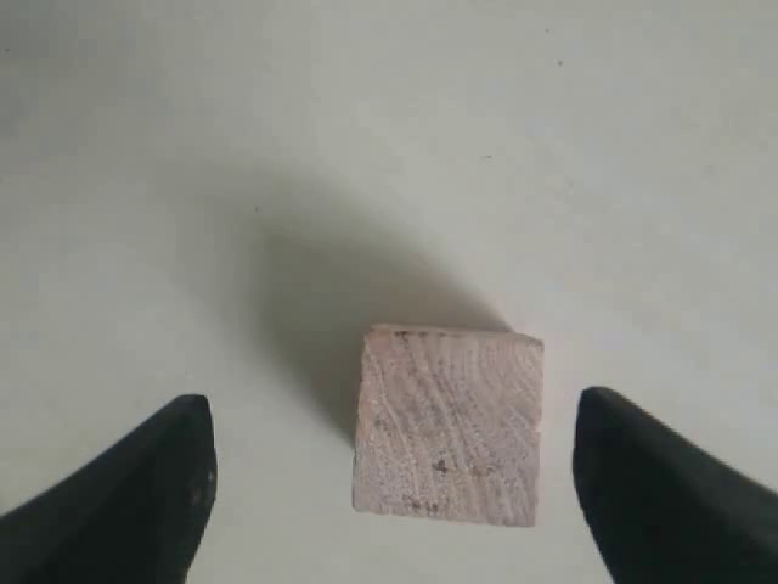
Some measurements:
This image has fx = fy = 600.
(1) Left or right of the claw is the large pale wood cube?
Solution: right
(2) How far ahead of the fingertips is the large pale wood cube, measured along the gripper's pointing direction in mm? Just the number.
Solution: 39
